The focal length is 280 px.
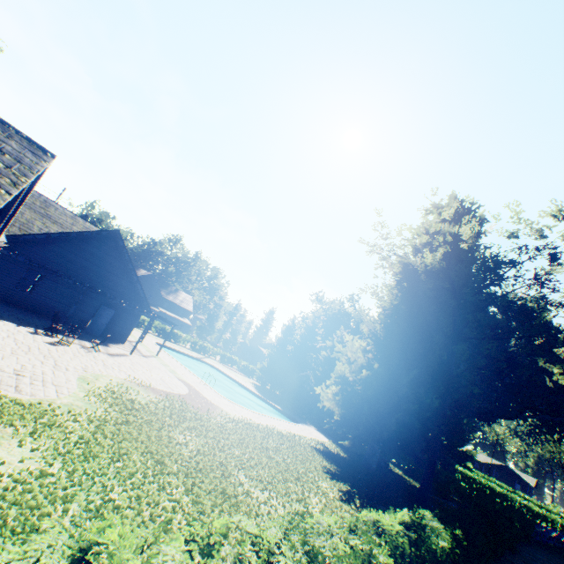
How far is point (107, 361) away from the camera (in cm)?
1599

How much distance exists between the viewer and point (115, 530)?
2.86 m

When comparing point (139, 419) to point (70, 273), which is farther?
point (70, 273)

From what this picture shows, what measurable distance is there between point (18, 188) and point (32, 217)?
839 inches

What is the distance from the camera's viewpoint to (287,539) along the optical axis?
450 cm

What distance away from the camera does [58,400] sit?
8930 mm

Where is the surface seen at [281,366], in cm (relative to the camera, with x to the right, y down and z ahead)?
(-6, 1239, 4153)

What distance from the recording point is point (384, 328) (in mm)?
23156

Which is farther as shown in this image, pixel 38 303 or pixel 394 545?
pixel 38 303

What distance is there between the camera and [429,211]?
18.4 meters

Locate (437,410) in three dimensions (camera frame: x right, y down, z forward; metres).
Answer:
(11.87, 9.78, 21.52)

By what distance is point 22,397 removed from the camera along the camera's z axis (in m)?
8.12

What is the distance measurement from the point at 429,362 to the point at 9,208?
22703 millimetres

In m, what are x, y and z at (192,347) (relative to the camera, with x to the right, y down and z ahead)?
(-14.96, 10.98, 47.16)

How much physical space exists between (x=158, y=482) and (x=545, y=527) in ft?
112

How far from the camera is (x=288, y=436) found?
18.9 metres

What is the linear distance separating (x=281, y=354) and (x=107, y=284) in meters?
29.4

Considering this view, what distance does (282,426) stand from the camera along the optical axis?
845 inches

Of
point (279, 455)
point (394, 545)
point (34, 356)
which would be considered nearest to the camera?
point (394, 545)

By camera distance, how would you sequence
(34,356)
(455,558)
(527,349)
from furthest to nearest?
(527,349), (34,356), (455,558)

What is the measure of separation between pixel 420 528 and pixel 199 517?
19.4 ft

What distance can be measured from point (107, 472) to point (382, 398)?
17.3 metres

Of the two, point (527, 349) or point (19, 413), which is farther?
point (527, 349)
